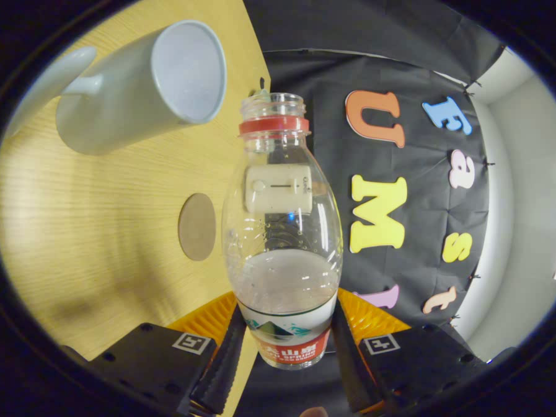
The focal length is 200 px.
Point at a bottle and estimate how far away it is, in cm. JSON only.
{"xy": [282, 229], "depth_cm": 8.6}
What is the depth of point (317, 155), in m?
0.778
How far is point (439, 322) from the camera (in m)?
0.874
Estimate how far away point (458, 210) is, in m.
0.849
